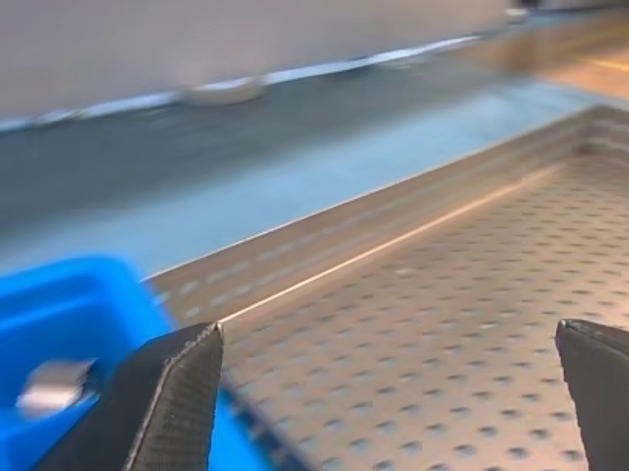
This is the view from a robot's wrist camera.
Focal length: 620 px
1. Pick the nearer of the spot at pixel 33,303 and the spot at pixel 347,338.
The spot at pixel 33,303.
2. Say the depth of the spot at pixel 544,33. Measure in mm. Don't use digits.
Eight hundred fifty-two millimetres.
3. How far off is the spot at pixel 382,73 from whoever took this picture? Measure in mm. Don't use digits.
Seven hundred five millimetres.
